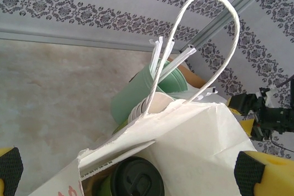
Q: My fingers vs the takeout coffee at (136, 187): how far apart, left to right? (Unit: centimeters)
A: 1.2 cm right
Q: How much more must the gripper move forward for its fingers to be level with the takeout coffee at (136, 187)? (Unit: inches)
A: 5.6 in
